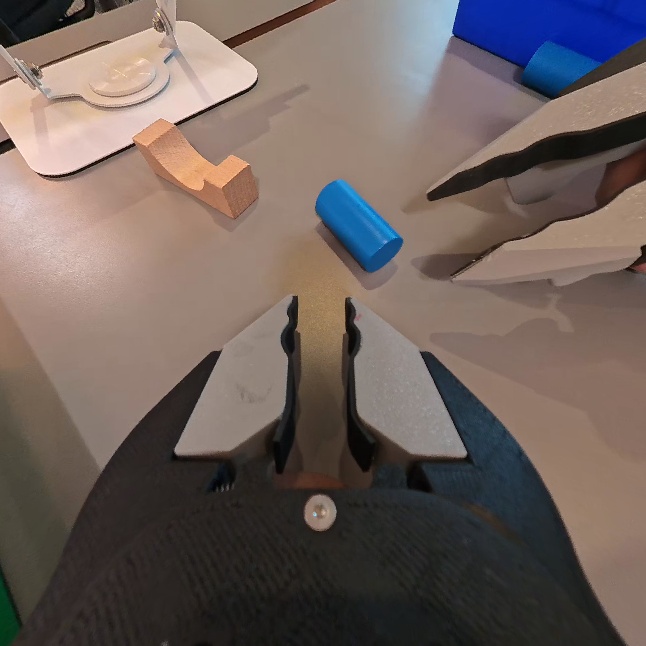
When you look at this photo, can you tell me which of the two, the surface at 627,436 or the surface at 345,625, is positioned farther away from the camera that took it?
the surface at 627,436

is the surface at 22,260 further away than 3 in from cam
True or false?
true

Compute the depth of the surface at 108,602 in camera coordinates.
1.6 in

